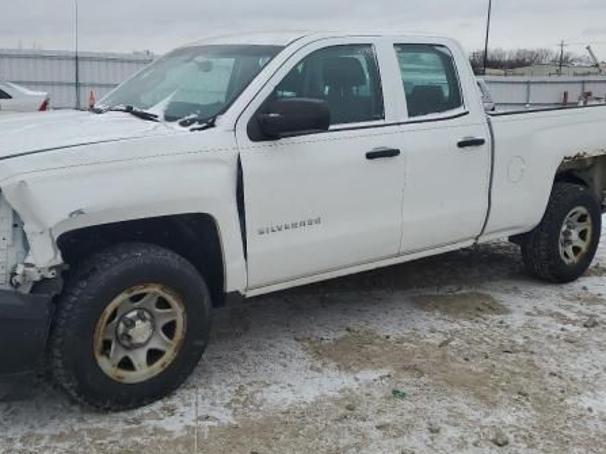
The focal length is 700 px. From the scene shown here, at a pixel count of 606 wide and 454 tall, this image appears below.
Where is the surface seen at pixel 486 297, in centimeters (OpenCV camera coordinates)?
(140, 54, 548)

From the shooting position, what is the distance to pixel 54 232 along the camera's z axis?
9.83ft

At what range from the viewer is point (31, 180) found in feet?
9.53

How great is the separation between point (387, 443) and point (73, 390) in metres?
1.48

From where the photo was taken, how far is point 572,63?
74.2m

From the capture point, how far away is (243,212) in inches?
144

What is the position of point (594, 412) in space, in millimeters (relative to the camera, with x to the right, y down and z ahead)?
(1474, 941, 3683)

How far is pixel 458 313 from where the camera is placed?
16.7 ft

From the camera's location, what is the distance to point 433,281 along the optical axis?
5908 mm

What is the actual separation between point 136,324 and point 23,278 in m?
0.60

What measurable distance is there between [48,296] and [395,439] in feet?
5.66

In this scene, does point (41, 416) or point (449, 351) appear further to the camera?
point (449, 351)

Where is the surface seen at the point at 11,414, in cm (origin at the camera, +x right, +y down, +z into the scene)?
(-145, 93, 341)

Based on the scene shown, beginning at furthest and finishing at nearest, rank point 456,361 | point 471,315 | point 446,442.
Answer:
point 471,315 > point 456,361 > point 446,442

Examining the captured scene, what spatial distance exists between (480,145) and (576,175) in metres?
1.60

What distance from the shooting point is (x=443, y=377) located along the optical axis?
158 inches

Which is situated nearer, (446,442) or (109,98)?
(446,442)

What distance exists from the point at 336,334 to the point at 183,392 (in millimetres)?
1280

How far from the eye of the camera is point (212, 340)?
14.6 ft

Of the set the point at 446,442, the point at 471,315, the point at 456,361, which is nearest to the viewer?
the point at 446,442

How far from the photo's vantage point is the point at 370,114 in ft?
14.2

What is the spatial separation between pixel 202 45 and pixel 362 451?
2.79m

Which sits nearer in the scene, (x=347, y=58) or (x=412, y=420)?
(x=412, y=420)
